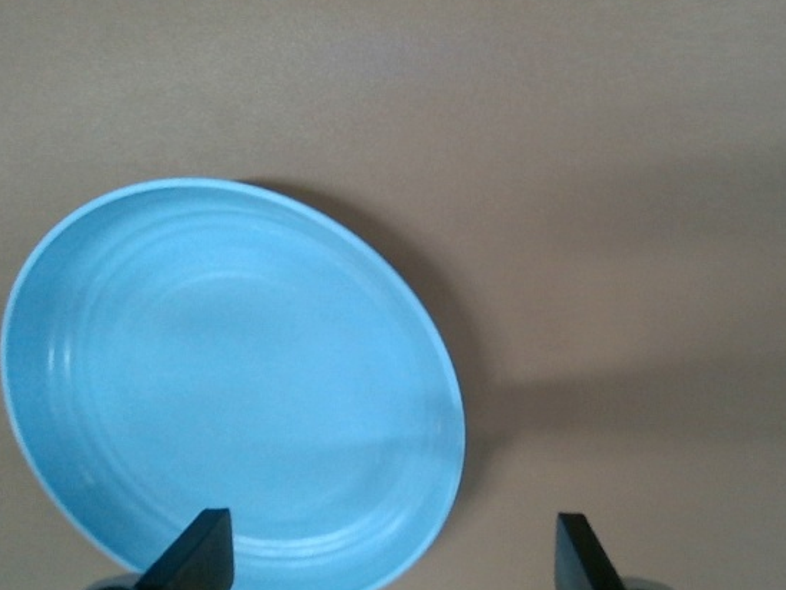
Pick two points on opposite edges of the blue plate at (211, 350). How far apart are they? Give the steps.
True size ≈ 19.6 cm
Opposite edges: (9, 301), (456, 482)
Size in pixels = √((456 − 9)² + (482 − 301)²) = 482 px
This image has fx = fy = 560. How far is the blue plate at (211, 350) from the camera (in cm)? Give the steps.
Distance = focal length × true size / size in pixels = 560 × 19.6 / 482 = 22.8 cm
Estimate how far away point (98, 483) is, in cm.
26.2
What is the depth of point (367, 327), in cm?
22.6
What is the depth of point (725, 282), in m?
0.21
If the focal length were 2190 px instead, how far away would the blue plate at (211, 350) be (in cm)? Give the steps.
Distance = focal length × true size / size in pixels = 2190 × 19.6 / 482 = 89.1 cm
